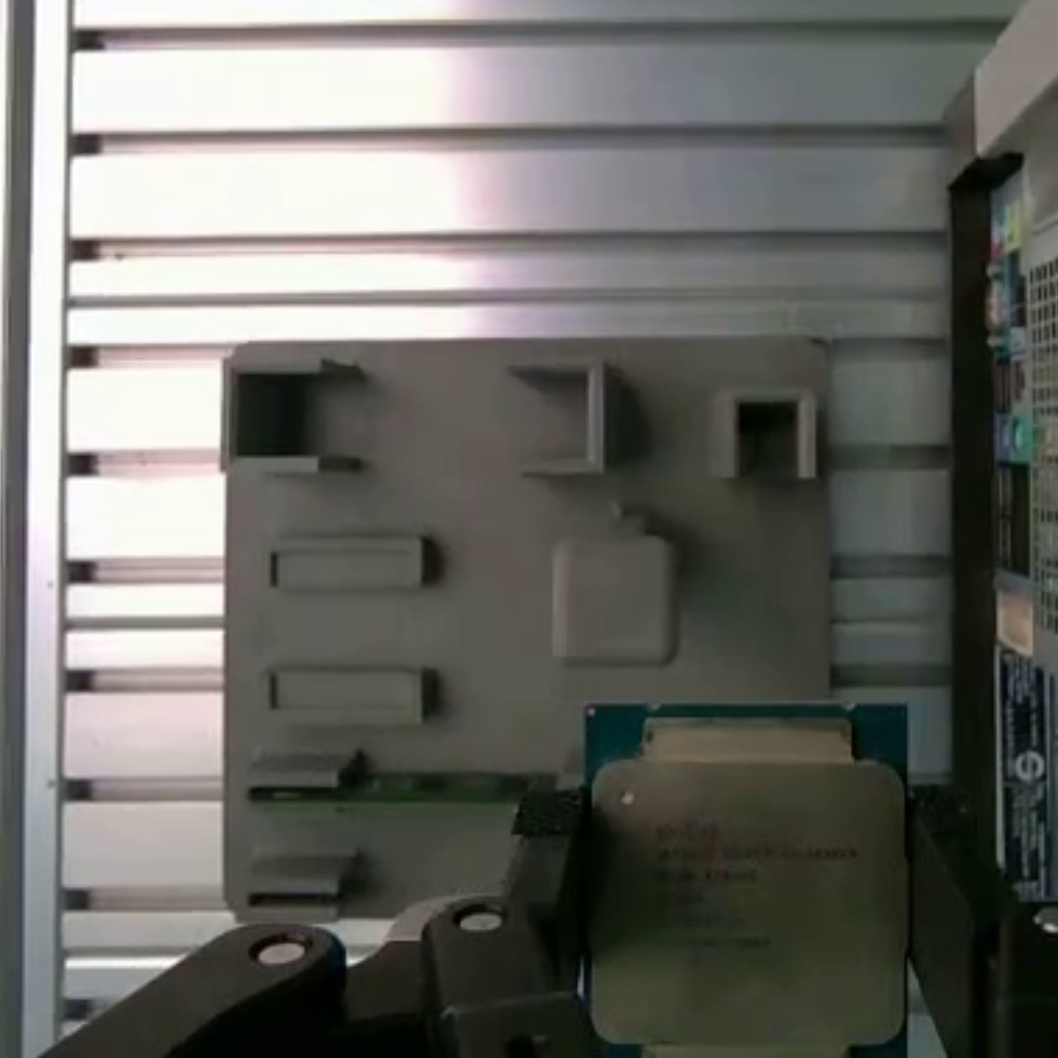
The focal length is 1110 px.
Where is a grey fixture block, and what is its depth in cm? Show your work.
Position in the image: (489, 540)
Endpoints: (227, 629), (827, 623)
Apparent span = √((827 - 227)² + (629 - 623)²) = 600 px
Real span ≈ 21.6 cm
Depth = focal length · real span / apparent span = 1110 · 21.6 / 600 = 40.0 cm
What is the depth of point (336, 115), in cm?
41.3
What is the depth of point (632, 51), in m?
0.414
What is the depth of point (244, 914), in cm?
37.4
